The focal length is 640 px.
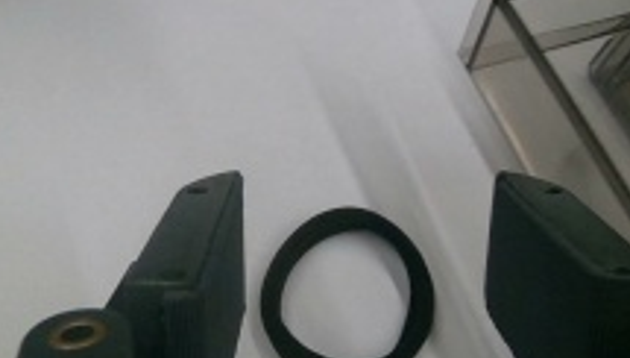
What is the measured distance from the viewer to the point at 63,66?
20.0 centimetres

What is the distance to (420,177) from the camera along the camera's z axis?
19.6 centimetres

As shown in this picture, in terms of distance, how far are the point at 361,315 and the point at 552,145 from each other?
6.6 cm

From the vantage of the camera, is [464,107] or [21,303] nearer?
[21,303]

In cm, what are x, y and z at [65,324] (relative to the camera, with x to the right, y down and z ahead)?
(-2.6, 1.5, 6.7)

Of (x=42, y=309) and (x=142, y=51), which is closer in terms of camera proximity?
(x=42, y=309)

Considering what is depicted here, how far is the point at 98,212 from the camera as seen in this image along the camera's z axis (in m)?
0.177

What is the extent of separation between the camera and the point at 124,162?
0.186 metres

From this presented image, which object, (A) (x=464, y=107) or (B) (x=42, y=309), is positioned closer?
(B) (x=42, y=309)

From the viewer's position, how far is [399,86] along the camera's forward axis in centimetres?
21.3

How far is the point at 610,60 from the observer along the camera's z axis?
8.33 inches

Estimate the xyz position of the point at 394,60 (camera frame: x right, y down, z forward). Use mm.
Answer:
(27, -41, 218)

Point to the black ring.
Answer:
(350, 297)

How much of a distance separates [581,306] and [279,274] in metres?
0.108

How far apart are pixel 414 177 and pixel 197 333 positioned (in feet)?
0.448

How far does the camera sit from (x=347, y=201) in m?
0.189

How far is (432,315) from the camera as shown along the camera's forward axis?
6.66 inches

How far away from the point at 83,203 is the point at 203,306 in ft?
0.403
